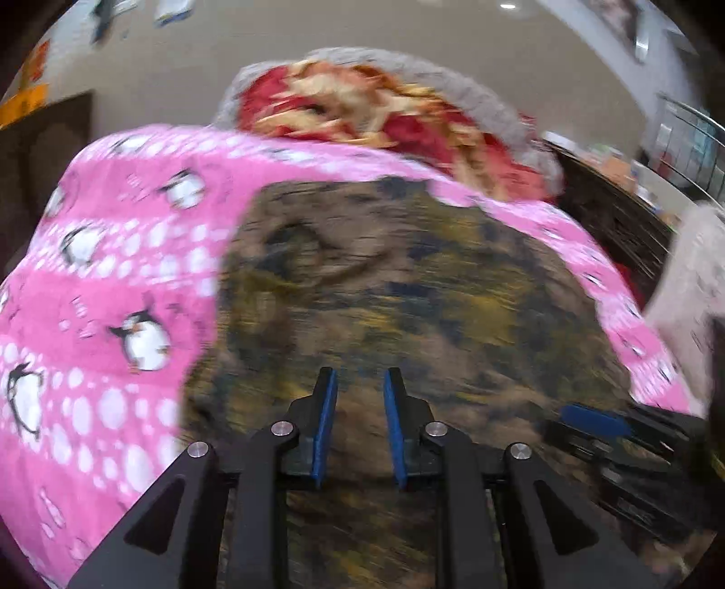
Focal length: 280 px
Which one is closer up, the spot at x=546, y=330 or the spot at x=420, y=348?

The spot at x=420, y=348

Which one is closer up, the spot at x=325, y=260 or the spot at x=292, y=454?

The spot at x=292, y=454

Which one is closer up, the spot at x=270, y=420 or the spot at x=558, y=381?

The spot at x=270, y=420

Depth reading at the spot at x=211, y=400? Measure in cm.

10.8 centimetres

